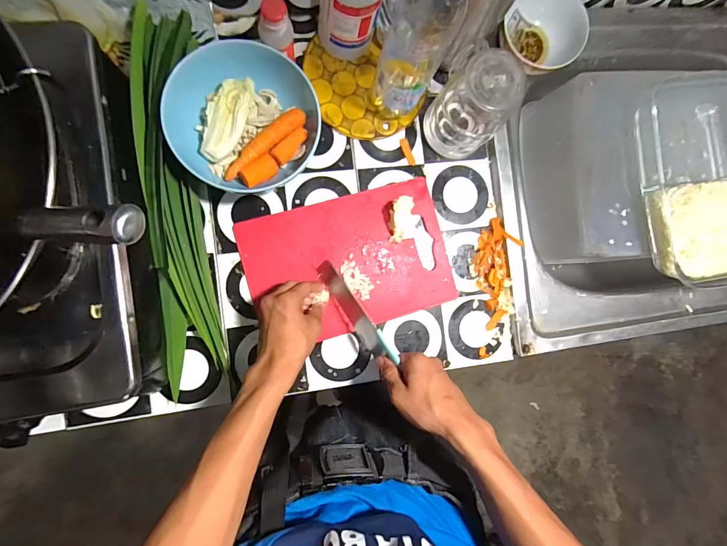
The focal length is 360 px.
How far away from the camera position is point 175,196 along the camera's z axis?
1.445ft

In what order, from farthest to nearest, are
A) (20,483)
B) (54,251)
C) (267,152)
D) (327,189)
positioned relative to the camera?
(20,483) > (327,189) > (267,152) > (54,251)

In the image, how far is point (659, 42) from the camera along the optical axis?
21.13 inches

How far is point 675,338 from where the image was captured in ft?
4.658

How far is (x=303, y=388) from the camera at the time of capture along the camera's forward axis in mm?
486

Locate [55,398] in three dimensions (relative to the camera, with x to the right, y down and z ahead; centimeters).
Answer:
(-38.1, 15.5, 44.3)

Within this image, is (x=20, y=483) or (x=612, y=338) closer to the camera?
(x=612, y=338)

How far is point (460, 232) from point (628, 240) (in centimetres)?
23.6

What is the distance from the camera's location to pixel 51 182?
0.239m

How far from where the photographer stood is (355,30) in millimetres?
428

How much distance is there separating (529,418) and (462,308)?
108.8cm

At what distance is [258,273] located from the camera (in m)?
0.479

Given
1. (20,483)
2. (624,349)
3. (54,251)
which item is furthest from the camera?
(624,349)

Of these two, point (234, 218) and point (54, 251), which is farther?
point (234, 218)

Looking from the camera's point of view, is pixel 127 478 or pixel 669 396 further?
pixel 669 396

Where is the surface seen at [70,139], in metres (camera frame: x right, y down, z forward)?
(-0.283, -0.129, 0.346)

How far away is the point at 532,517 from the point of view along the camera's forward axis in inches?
12.39

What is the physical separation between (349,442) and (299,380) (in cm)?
10.8

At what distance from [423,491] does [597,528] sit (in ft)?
4.883

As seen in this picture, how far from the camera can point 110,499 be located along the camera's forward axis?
1.192m

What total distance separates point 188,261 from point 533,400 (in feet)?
4.450

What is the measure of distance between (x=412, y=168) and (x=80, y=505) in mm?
1488

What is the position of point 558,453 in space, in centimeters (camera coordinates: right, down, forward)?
(74.2, 68.5, 136.5)
